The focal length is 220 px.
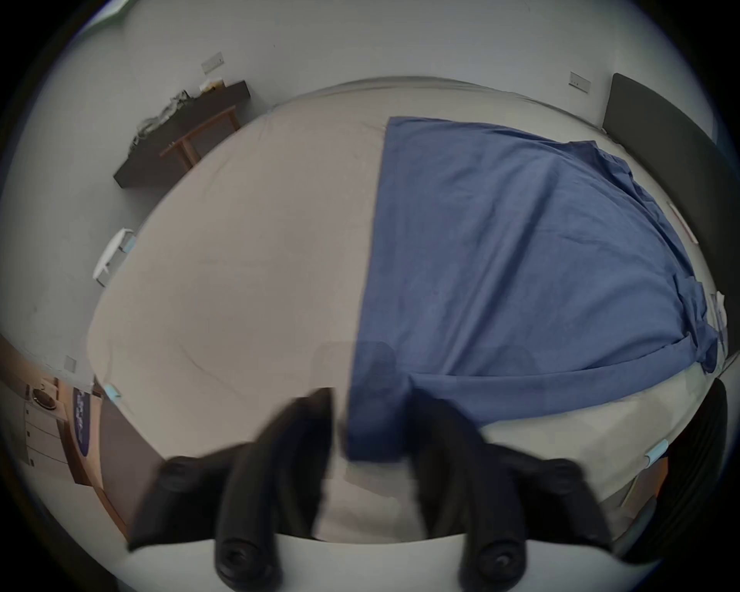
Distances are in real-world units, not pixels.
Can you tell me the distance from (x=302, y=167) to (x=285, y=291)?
21.4 centimetres

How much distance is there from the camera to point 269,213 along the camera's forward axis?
8.85 inches

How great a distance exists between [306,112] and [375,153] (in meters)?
0.495

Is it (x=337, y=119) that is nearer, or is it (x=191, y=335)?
(x=191, y=335)

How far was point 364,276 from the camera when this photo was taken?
164mm

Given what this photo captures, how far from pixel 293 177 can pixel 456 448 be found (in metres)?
0.324

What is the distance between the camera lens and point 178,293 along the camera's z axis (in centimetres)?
18.9

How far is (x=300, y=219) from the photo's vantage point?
0.210 meters

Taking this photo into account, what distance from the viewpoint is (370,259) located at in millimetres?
170

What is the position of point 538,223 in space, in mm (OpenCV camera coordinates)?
(167, -73, 169)

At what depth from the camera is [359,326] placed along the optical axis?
14.5 cm

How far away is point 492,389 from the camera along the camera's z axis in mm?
108

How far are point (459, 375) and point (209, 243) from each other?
0.963 ft

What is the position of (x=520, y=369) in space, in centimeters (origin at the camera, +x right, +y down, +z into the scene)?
(9.5, 4.6, 11.3)

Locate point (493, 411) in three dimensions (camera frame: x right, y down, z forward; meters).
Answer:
(0.072, 0.068, 0.104)

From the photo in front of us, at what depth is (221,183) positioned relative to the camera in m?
0.313

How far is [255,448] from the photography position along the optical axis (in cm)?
5.6

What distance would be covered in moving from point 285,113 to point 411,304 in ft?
2.791

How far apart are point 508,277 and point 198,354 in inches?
10.33

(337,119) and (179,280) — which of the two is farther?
(337,119)

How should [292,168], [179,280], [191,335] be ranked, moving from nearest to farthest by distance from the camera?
[191,335], [179,280], [292,168]

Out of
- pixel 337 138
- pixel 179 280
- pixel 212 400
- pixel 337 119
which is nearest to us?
pixel 212 400

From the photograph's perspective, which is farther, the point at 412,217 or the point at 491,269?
the point at 412,217
